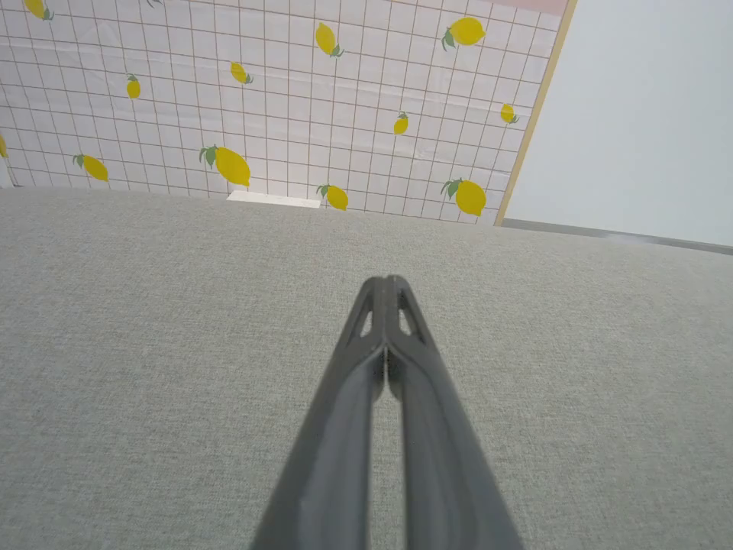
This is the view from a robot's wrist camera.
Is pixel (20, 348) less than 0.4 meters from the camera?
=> yes
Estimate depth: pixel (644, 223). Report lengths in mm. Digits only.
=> 1175
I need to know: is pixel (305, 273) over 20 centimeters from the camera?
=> yes
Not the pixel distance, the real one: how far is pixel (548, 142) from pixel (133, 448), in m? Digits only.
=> 1.145
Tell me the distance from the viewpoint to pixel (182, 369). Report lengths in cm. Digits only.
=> 22.4
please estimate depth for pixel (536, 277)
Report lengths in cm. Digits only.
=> 35.1
